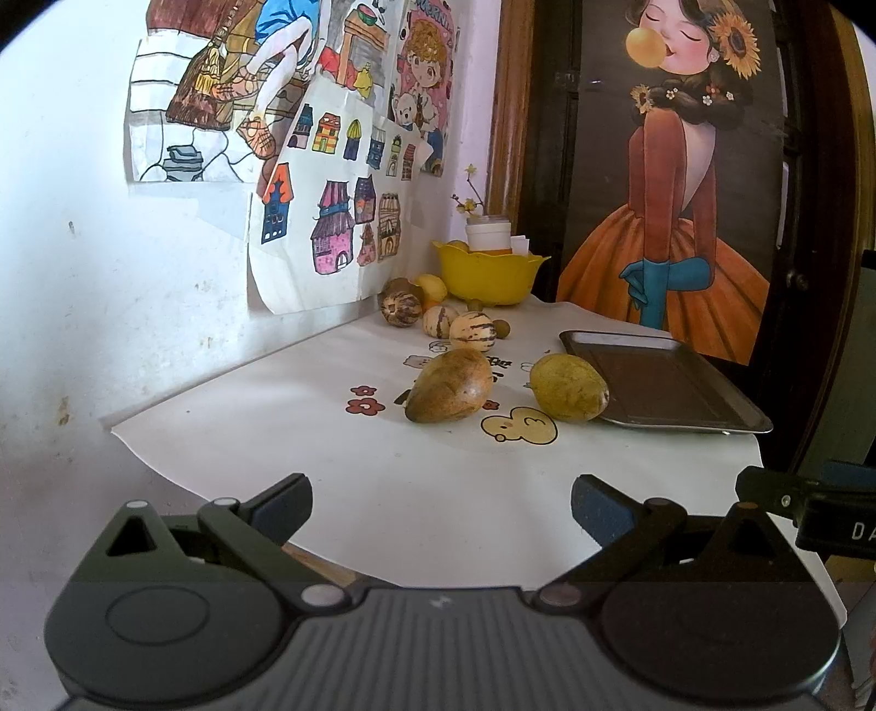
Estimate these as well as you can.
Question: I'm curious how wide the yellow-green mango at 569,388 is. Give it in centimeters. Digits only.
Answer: 5.7

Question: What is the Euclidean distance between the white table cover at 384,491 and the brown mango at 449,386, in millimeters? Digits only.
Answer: 97

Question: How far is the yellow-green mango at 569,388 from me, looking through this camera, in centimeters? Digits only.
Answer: 31.2

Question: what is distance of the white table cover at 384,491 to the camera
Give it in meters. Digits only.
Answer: 0.228

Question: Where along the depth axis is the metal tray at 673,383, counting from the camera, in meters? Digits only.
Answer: 0.444

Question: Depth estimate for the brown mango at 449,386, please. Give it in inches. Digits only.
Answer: 11.5

